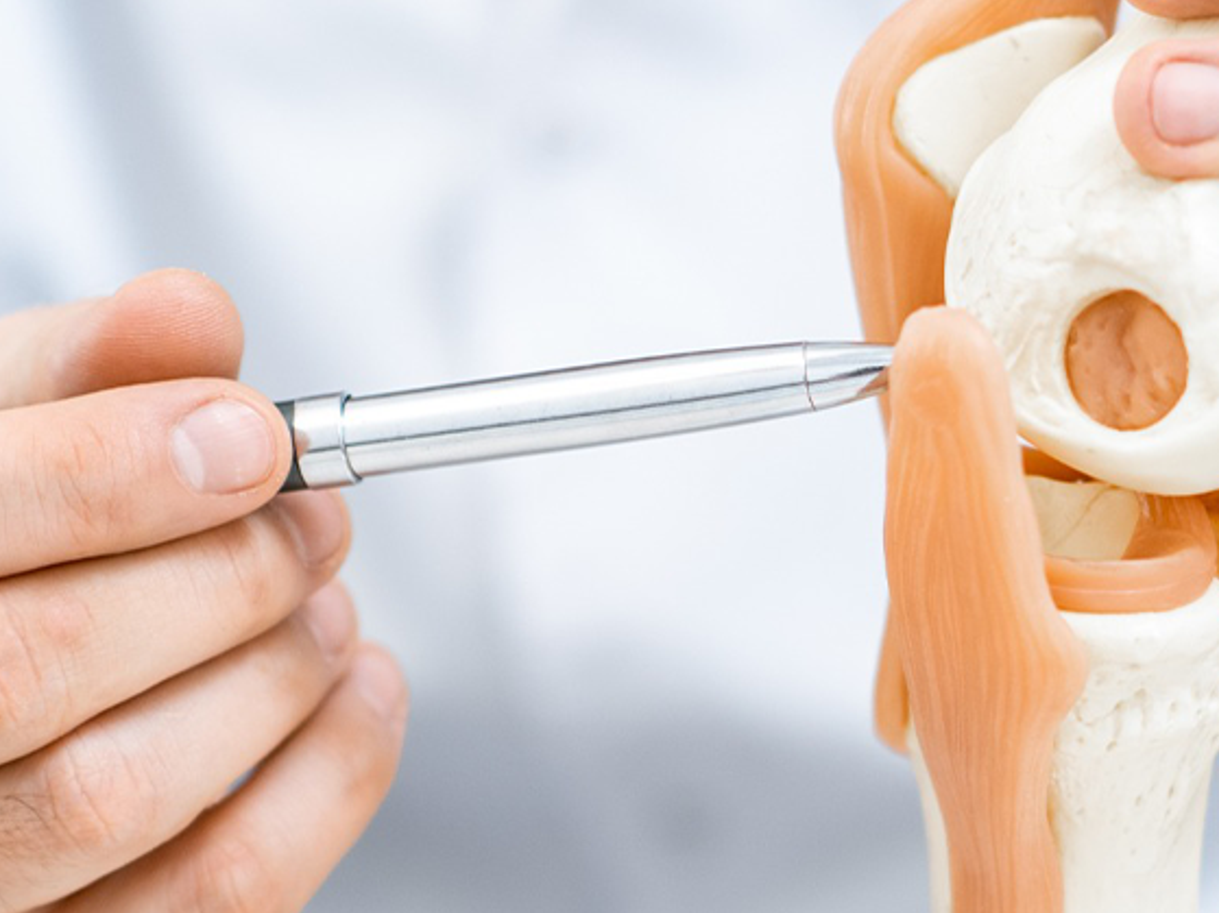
Query: If you measured straight from the orange ligament at (984,683) to the silver pen at (572,408) with a ruler, what would you get?
(A) 6.5 cm
(B) 3.4 cm
(C) 12.4 cm
Result: (A) 6.5 cm
Query: The silver pen at (572,408) less wide than 2 cm?
(A) Yes
(B) No
Result: (A) Yes
Query: Compute the depth of the silver pen at (572,408) in camera coordinates.
(A) 109.5 cm
(B) 26.8 cm
(C) 54.2 cm
(D) 221.2 cm
Result: (C) 54.2 cm
